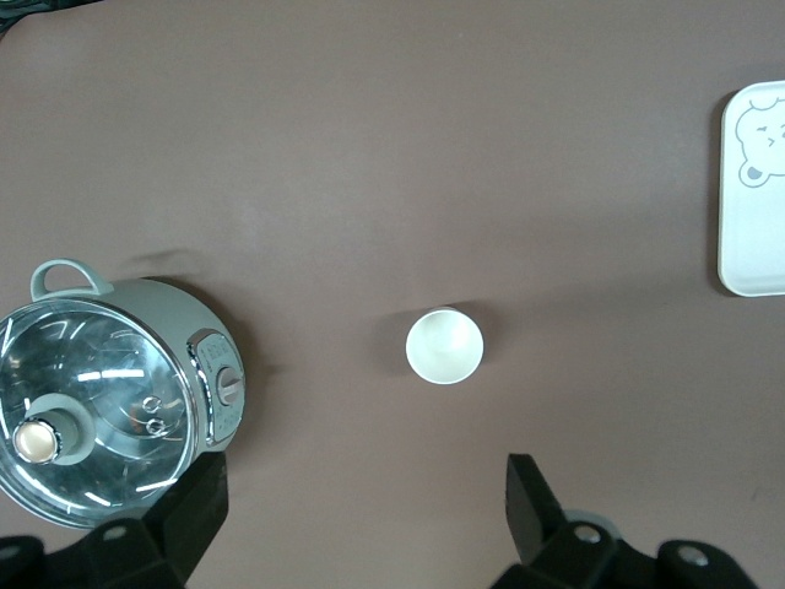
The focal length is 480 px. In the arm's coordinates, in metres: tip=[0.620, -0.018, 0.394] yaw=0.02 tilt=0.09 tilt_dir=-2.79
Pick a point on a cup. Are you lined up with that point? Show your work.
Cup: pixel (445, 340)
Where the gripper would land: (414, 323)
Error right in the picture ≈ 0.032 m
Error up in the picture ≈ -0.032 m
Picture right, in the arm's axes = (cos(yaw), sin(yaw)) = (cos(0.02), sin(0.02)) = (1.000, 0.020)
Picture up, in the arm's axes = (-sin(yaw), cos(yaw)) = (-0.020, 1.000)
Move = error right * picture right + error up * picture up = 0.032 * (1.000, 0.020) + (-0.032) * (-0.020, 1.000) = (0.033, -0.031) m
Target = tip + move = (0.620, -0.018) + (0.033, -0.031) = (0.653, -0.049) m
Distance to move = sqrt(0.033^2 + (-0.031)^2) = 0.045 m
Lined up (within 0.02 m)? 0.045 >= 0.02, so no
